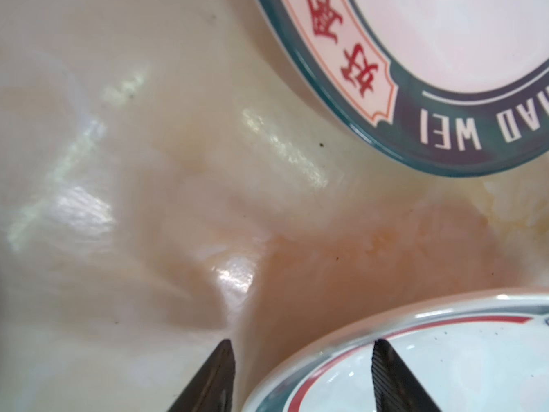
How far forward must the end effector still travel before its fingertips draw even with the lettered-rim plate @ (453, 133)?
0.032 m
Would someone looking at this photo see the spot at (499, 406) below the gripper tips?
yes
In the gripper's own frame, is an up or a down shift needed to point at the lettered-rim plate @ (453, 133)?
up
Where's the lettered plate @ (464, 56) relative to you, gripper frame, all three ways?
0.056 m to the right, then 0.085 m up, then 0.042 m forward
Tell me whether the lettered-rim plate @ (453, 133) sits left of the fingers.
no
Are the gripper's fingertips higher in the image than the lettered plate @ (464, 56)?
no
